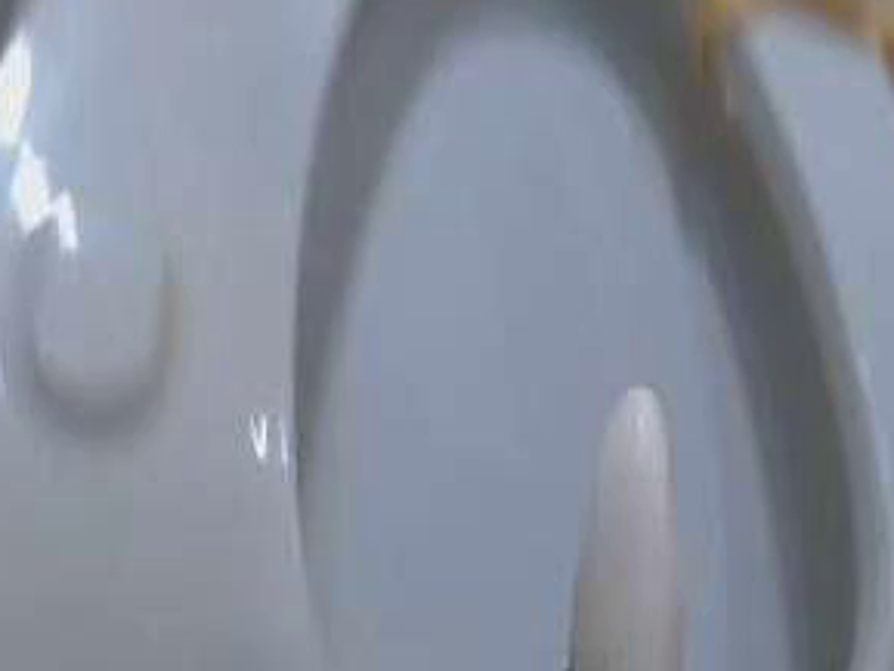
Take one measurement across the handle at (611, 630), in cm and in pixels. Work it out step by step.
Actual size ~ 2.1 cm
Edges: (570, 630), (682, 630)
Size in pixels = 682 - 570 = 112 px
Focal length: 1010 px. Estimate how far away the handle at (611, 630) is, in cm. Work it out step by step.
Depth = focal length * actual size / size in pixels = 1010 * 2.1 / 112 = 18.9 cm
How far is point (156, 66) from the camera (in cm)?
25.3
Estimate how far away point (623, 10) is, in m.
0.41
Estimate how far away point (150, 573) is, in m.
0.22
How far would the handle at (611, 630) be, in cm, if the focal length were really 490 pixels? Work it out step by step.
Depth = focal length * actual size / size in pixels = 490 * 2.1 / 112 = 9.2 cm
